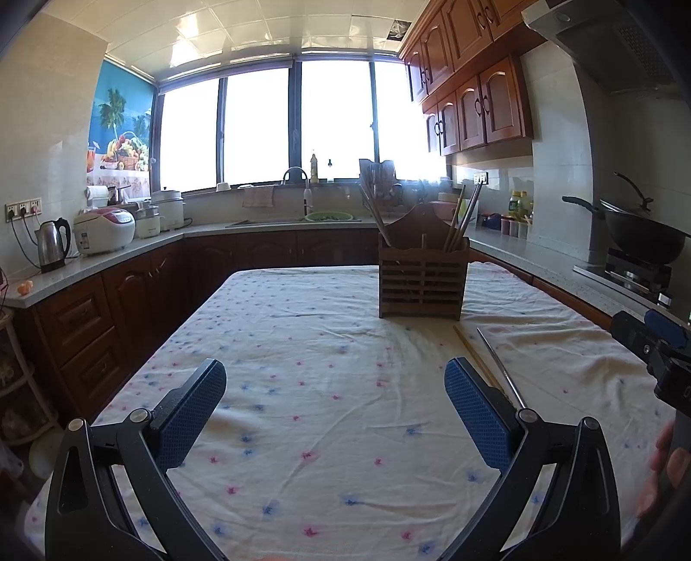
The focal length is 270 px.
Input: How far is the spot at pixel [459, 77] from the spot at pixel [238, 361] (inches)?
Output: Straight line: 65.2 inches.
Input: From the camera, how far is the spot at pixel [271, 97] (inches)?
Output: Roughly 72.2 inches.
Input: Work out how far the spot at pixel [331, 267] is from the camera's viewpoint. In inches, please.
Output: It's 28.6 inches away.
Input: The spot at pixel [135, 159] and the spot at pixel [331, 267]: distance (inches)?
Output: Roughly 83.2 inches in a straight line.
